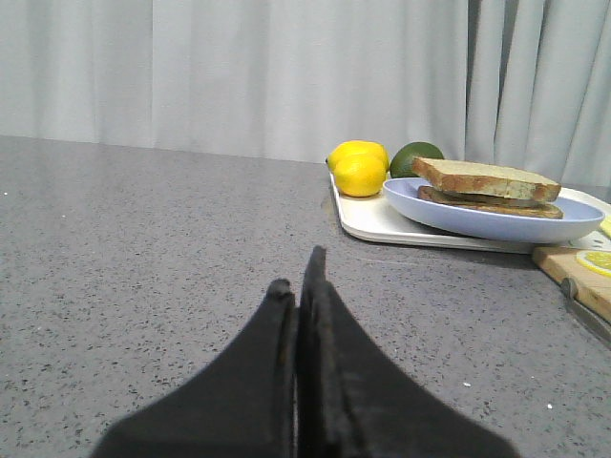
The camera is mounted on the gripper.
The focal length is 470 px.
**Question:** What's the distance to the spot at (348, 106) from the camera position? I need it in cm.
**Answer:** about 77.1 cm

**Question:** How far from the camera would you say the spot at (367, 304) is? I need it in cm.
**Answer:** about 34.3 cm

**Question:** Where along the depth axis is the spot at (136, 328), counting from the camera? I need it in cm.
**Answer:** about 29.2 cm

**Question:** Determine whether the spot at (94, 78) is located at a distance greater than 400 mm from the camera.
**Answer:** yes

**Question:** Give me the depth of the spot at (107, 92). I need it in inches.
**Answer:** about 29.3 in

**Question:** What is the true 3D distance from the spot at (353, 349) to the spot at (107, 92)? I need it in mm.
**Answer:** about 762 mm

